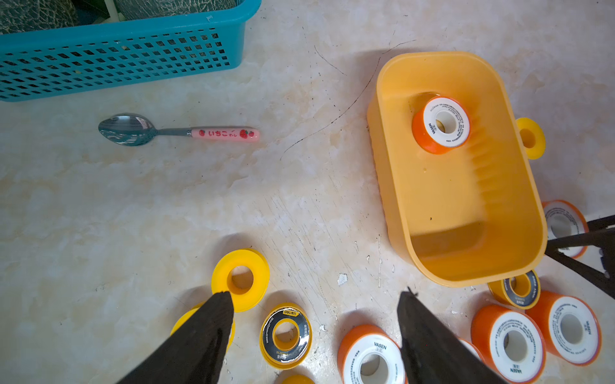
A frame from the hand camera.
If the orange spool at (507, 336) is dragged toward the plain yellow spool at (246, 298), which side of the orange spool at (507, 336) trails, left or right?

Right.

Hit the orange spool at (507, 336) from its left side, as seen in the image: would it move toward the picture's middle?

No.

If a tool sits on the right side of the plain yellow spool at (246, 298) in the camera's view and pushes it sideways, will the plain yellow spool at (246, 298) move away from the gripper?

Yes.

